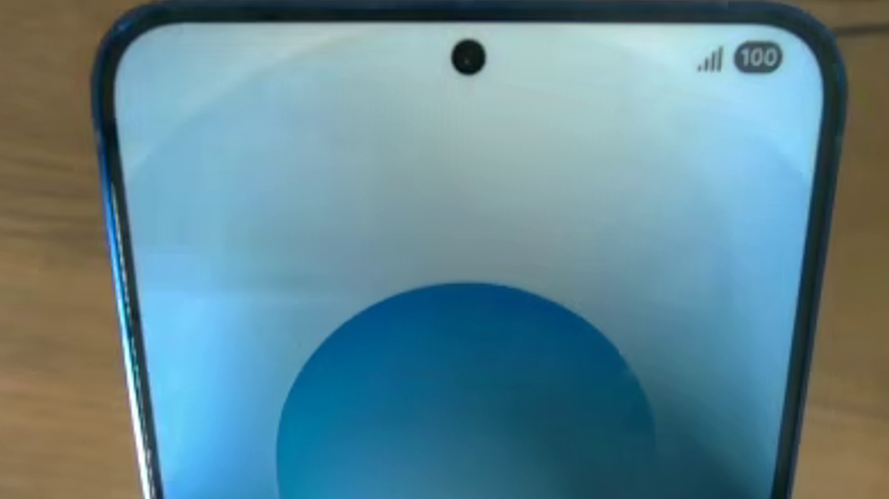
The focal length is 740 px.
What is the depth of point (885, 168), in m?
0.404
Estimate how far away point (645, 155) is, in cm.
7.5
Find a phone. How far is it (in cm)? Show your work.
Location: (466, 205)
Edge pixels: (128, 376), (803, 376)
Size in pixels = 803 - 128 = 675 px
True size ≈ 7.5 cm
Depth = focal length × true size / size in pixels = 740 × 7.5 / 675 = 8.2 cm
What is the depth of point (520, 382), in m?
0.082
